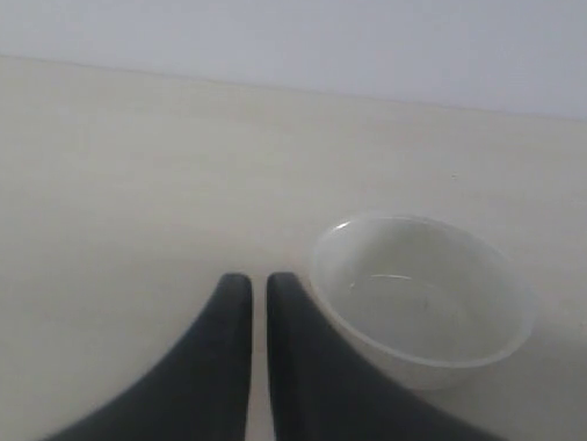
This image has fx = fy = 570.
Q1. Along the viewing direction, how far away is the spot at pixel (343, 176)?
A1. around 20.7 inches

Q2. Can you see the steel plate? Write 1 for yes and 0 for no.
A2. 0

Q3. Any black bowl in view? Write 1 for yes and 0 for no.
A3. 0

